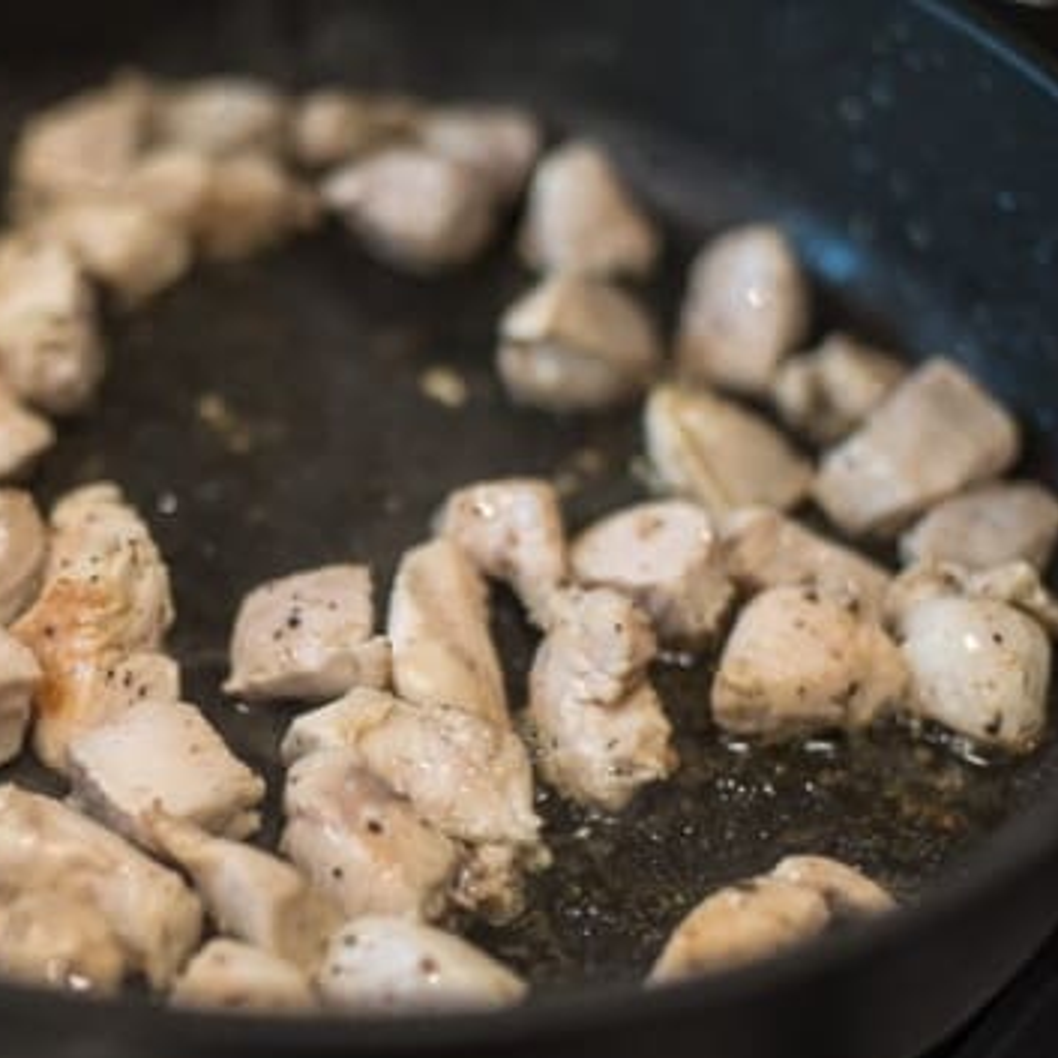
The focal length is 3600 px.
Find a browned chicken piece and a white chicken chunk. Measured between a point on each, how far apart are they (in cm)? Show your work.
Browned chicken piece: pixel (79, 873), depth ≈ 51.9 cm
White chicken chunk: pixel (915, 451), depth ≈ 61.0 cm
Offset across the image ≈ 15.4 cm
Depth offset = 61.0 - 51.9 = 9.1 cm
Straight-line distance = √(offset across the image² + depth offset²) = √(15.4² + 9.1²) = 17.9 cm
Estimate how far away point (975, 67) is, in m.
0.625
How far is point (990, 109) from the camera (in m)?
0.625
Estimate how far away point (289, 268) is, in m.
0.669
